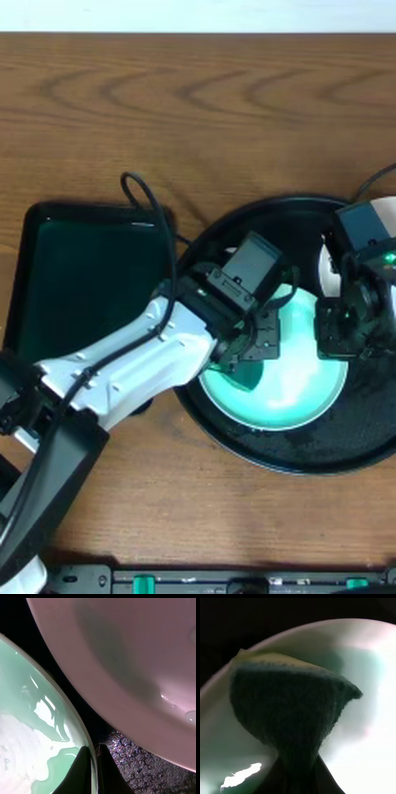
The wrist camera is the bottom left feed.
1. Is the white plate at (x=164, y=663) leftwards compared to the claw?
no
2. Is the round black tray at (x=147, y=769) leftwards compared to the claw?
no
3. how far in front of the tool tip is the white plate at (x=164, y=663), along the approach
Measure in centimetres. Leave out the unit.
0.8
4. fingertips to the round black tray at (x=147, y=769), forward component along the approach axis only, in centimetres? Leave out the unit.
0.5
